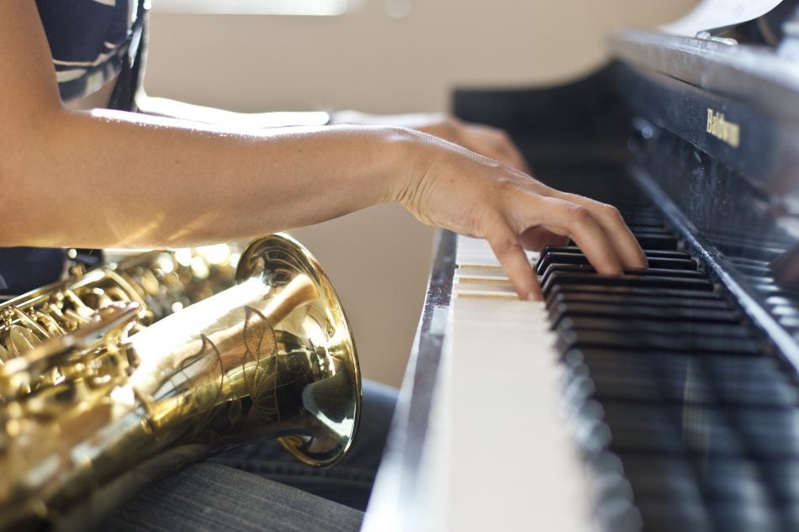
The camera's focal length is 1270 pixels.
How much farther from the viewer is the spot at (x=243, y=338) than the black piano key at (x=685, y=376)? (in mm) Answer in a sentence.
How much farther the spot at (x=243, y=338) is than the black piano key at (x=685, y=376) from the camera: 135 mm.
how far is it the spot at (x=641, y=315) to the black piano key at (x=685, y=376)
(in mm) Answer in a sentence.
The straight-line distance between the spot at (x=641, y=315) and the black piano key at (x=685, y=376) is 39 mm.
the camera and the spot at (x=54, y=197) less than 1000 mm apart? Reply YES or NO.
YES.
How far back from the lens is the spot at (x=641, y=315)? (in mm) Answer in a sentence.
The distance between the lens and the spot at (x=641, y=315) is 526 mm.
